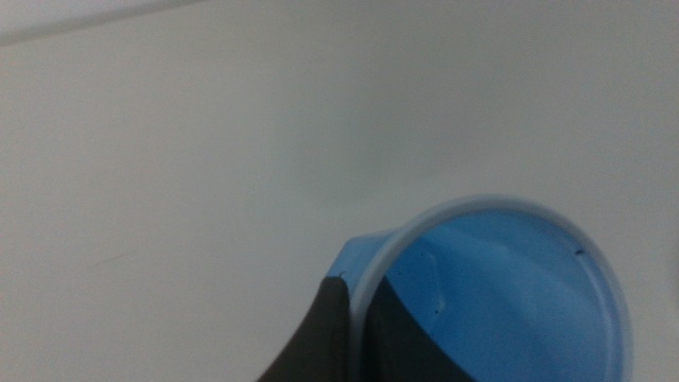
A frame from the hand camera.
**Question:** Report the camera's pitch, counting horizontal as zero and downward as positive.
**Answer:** 80 deg.

